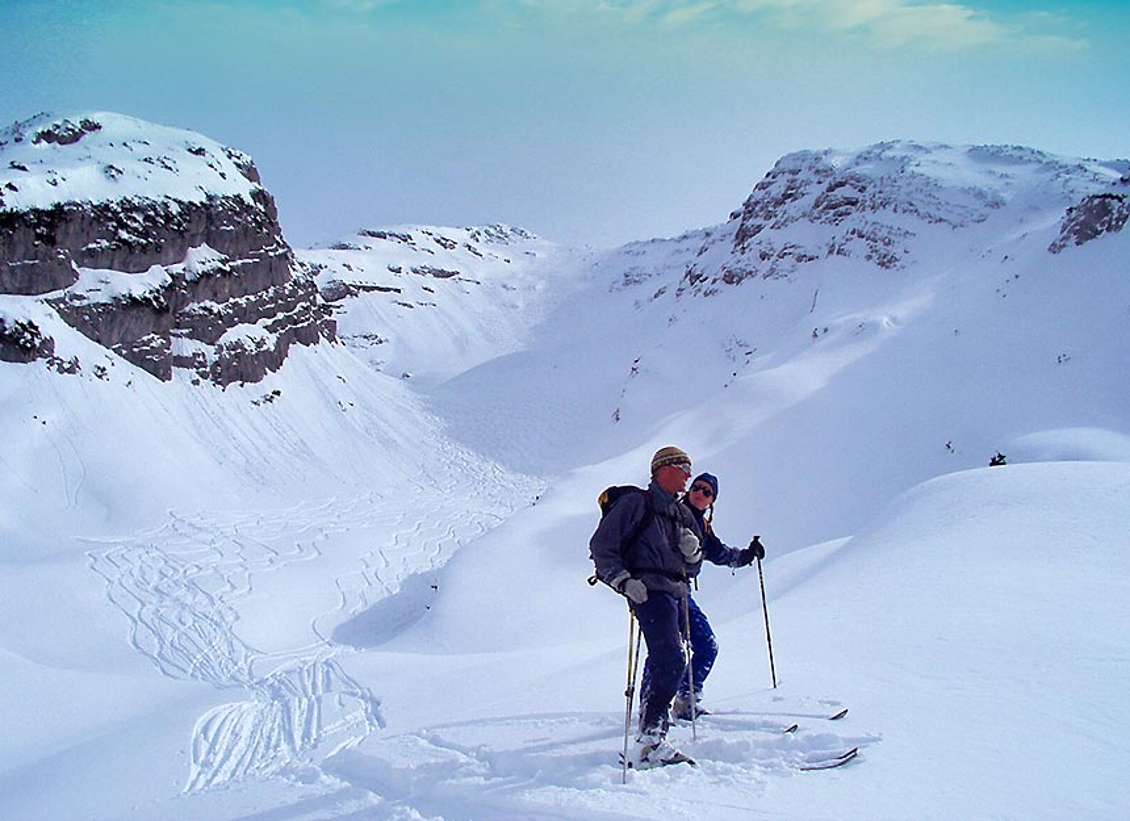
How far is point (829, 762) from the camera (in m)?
4.281
